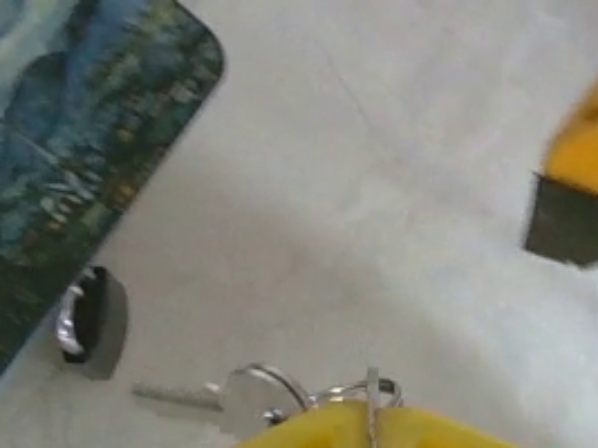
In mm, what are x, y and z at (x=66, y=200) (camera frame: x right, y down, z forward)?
(-62, -7, 244)

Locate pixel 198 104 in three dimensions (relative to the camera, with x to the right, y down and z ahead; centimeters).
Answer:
(-3.1, -3.8, 27.7)

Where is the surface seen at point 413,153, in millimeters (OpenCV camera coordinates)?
(56, -35, 427)

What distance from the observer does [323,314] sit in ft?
1.212

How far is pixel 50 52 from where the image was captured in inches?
10.02

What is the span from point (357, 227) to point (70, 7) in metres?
0.174

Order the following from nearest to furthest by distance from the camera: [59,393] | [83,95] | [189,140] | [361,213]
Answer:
[83,95] < [59,393] < [189,140] < [361,213]

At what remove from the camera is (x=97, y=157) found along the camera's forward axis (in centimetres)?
25.3

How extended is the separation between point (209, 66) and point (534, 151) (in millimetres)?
252

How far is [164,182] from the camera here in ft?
1.143

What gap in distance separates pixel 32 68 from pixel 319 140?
0.557 feet

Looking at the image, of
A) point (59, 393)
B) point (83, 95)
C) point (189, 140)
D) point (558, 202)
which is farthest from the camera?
point (189, 140)

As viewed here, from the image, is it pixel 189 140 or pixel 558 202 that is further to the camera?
pixel 189 140

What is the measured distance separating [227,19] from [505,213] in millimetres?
173

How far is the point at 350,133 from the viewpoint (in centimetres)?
40.9

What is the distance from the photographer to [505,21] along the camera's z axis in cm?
50.2

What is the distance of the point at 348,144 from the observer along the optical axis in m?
0.406

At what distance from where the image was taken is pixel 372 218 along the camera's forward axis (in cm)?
40.0

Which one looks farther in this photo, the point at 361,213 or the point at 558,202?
the point at 361,213

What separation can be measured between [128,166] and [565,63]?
34.8cm

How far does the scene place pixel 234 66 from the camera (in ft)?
1.261
